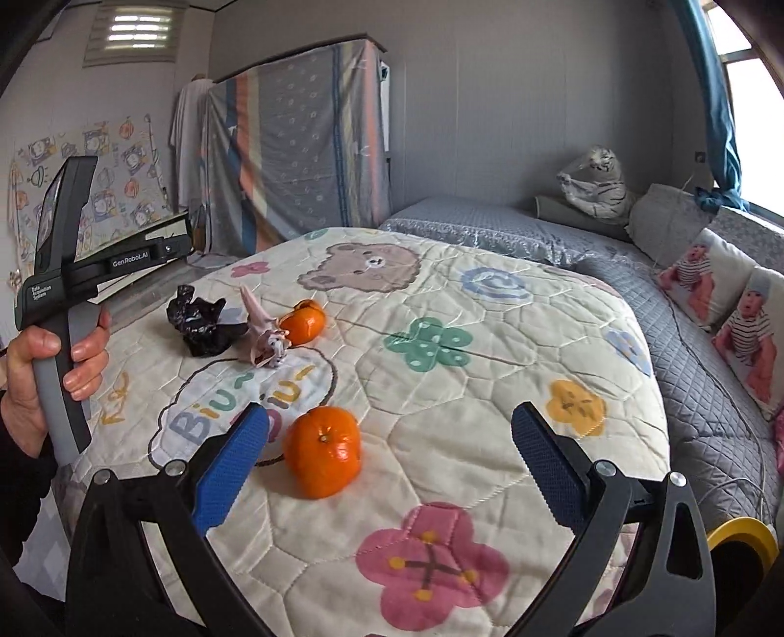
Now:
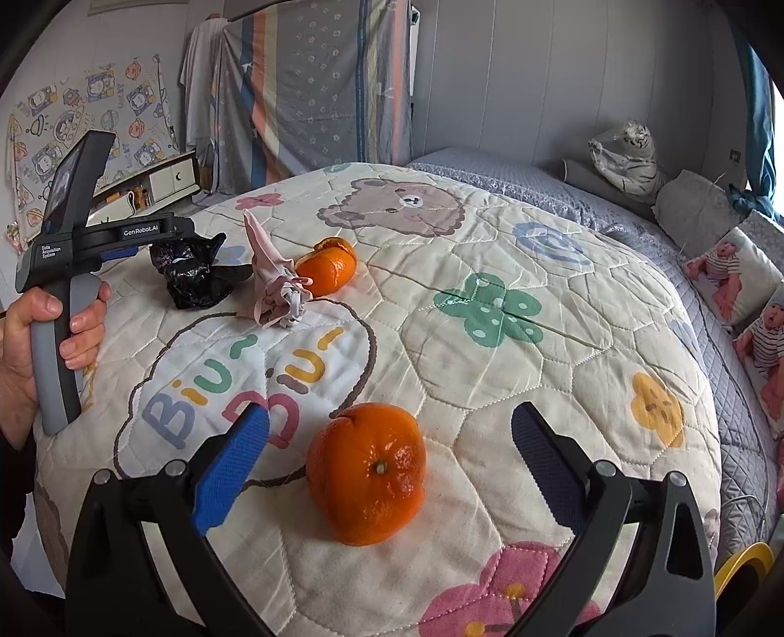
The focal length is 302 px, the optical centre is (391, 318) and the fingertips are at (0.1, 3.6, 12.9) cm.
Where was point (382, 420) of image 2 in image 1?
[328, 414]
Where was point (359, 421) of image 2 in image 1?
[314, 414]
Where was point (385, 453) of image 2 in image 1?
[328, 430]
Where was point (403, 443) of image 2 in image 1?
[341, 427]
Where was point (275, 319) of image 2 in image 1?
[265, 360]
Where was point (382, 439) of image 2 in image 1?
[327, 424]
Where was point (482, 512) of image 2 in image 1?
[404, 480]
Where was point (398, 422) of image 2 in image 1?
[339, 415]
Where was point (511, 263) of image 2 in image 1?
[453, 306]
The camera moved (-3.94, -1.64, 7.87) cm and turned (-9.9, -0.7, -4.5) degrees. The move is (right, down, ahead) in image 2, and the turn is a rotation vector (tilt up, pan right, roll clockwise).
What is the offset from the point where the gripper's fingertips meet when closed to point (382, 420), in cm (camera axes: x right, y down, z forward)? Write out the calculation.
In image 1: (328, 414)
Lens distortion: small
Without the rotation = (328, 414) rotated by (9.9, 0.7, 4.5) degrees = (329, 354)
Parallax in y = 354 - 420 = -66 px
Pixels from centre = 354 - 318 = 36 px
Depth = (focal length · move down - pixels from centre · move ahead) / parallax = (302 · (-1.64) - 36 · 7.87) / (-66) = (-495.28 - 283.32) / (-66) = -778.6 / (-66) = 11.8 cm
Right of the camera ≈ -0.4 cm
Down from the camera ≈ 4.2 cm
From the fingertips = (right, down, depth) - fingertips = (-0.4, 4.2, 11.8) - (0.1, 3.6, 12.9) = (-0.5, 0.6, -1.1) cm
Would closing now pinch that exact spot? yes
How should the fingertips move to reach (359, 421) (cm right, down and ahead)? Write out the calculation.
In image 1: (314, 414)
Lens distortion: small
Without the rotation = (314, 414) rotated by (9.9, 0.7, 4.5) degrees = (316, 353)
Parallax in y = 353 - 421 = -68 px
Pixels from centre = 353 - 318 = 35 px
Depth = (focal length · move down - pixels from centre · move ahead) / parallax = (302 · (-1.64) - 35 · 7.87) / (-68) = (-495.28 - 275.45) / (-68) = -770.73 / (-68) = 11.3 cm
Right of the camera ≈ -1.3 cm
Down from the camera ≈ 4.0 cm
From the fingertips = (right, down, depth) - fingertips = (-1.3, 4.0, 11.3) - (0.1, 3.6, 12.9) = (-1.4, 0.4, -1.6) cm
Would closing now pinch that exact spot? yes
